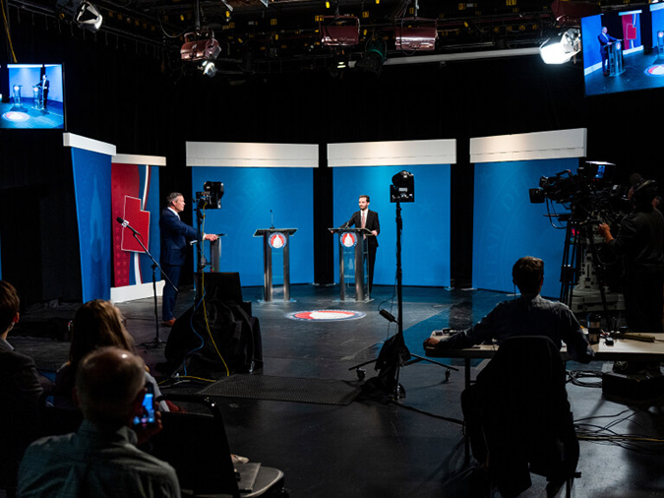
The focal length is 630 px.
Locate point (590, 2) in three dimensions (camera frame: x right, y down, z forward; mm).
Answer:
(3126, -2979, 7482)

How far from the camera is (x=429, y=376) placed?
531 centimetres

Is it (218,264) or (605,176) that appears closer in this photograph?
(605,176)

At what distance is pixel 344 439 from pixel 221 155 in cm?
823

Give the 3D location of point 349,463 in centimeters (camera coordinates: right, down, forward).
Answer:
(10, 118, 348)

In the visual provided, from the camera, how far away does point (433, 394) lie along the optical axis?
4765 mm

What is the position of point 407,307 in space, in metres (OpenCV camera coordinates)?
(1.08, 0.84, 8.98)

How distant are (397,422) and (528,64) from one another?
7.31 meters

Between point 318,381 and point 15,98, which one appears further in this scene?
point 15,98

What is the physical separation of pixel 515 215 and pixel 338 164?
3407 millimetres

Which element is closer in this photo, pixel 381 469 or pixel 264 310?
pixel 381 469

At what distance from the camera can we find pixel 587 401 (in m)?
4.49

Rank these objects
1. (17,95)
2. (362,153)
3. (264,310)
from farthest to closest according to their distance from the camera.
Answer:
(362,153) > (264,310) > (17,95)

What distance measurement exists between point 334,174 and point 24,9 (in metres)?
5.49

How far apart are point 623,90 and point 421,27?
125 inches

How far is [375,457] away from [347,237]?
608 cm

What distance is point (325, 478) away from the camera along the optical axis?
3.28 meters

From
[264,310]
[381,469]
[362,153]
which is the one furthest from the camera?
[362,153]

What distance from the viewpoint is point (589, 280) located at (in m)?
7.75

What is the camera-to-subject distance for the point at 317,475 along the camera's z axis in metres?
3.32

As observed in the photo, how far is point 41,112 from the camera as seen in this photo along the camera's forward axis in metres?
6.76

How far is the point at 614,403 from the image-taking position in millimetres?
4422

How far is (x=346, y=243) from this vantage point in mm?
9510
